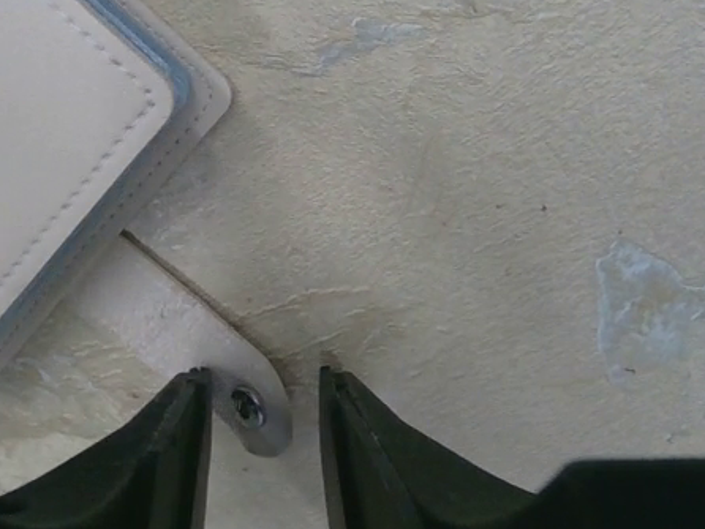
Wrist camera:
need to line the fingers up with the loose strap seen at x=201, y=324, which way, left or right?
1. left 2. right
1.
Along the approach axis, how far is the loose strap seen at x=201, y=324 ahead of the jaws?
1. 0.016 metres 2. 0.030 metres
1.
